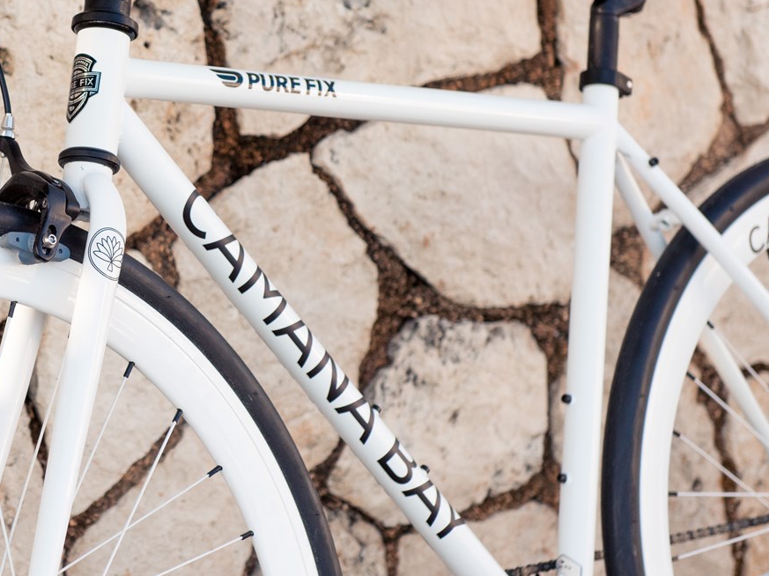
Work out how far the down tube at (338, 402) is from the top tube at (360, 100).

0.22 m.

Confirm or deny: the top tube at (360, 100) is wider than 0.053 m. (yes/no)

No.

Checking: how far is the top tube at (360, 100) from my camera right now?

1.31 m.

